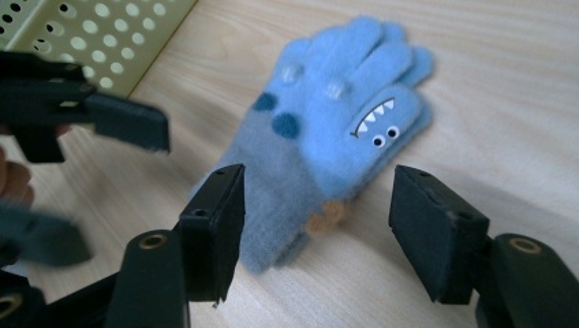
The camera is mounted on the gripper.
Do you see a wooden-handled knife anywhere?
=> No
